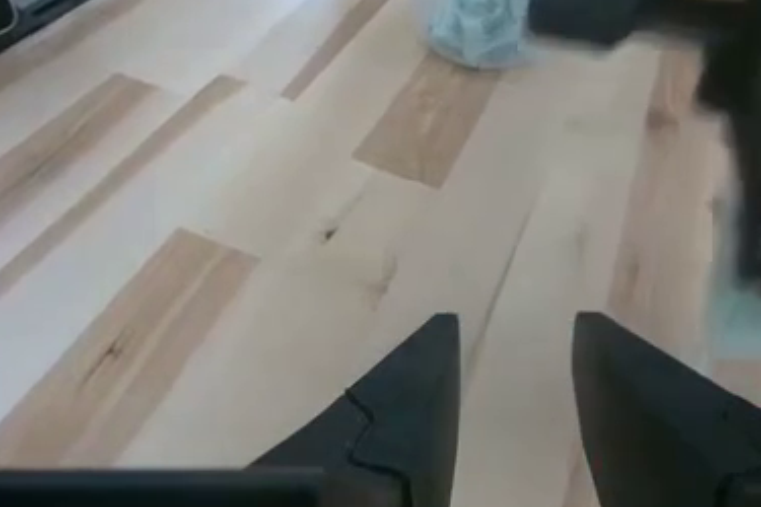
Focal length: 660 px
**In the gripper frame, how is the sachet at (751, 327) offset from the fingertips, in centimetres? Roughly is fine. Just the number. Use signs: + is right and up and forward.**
12, -9, 16

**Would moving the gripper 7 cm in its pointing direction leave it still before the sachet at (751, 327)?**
Yep

